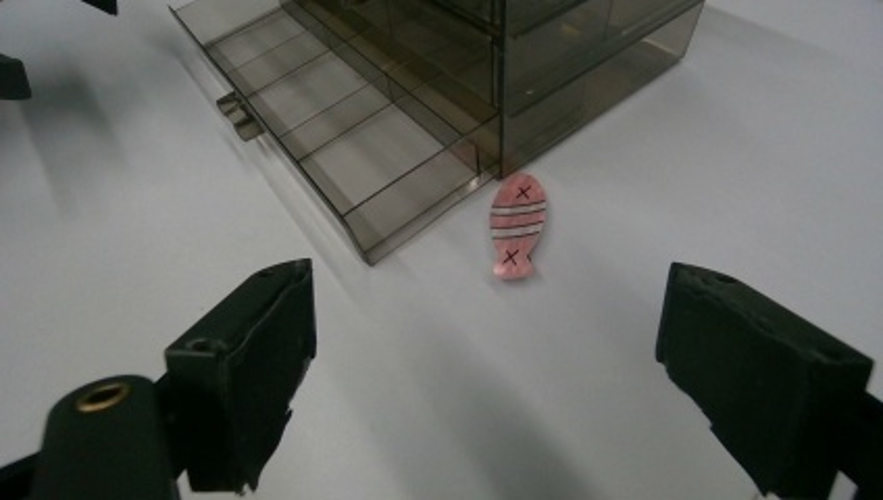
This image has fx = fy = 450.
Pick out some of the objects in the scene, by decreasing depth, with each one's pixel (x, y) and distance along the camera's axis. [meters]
- transparent drawer organizer: [394, 113]; 0.243 m
- pink fish toy: [517, 215]; 0.194 m

